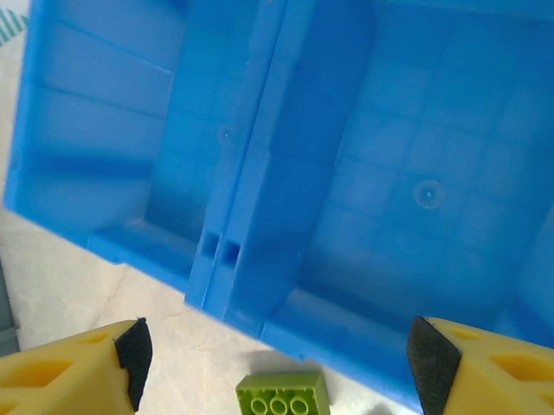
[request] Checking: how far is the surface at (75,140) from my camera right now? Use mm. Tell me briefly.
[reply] The depth of the surface at (75,140) is 229 mm.
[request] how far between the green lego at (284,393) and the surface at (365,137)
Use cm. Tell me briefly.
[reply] As the crow flies, the green lego at (284,393) to the surface at (365,137) is 18.9 cm.
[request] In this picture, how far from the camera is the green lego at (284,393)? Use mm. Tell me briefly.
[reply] Measured from the camera, the green lego at (284,393) is 243 mm away.
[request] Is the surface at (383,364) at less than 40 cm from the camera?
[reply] yes
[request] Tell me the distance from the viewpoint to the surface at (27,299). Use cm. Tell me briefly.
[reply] The range from the camera to the surface at (27,299) is 37.6 cm.
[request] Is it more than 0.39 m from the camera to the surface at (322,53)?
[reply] no
